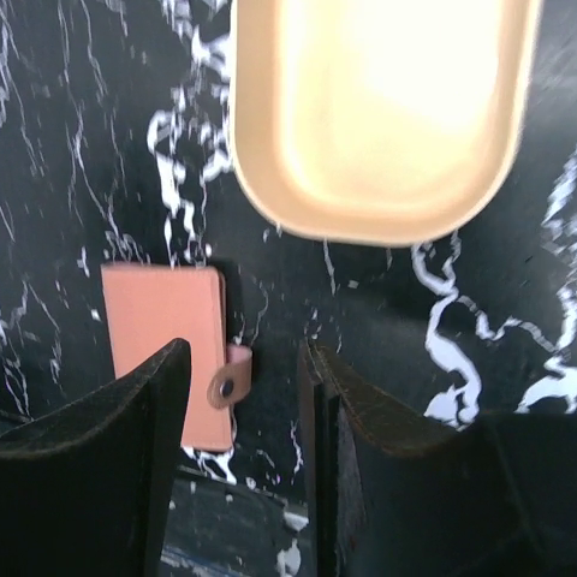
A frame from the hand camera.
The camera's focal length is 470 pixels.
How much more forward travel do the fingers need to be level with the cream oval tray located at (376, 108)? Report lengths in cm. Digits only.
10.4
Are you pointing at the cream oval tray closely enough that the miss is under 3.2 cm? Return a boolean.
false
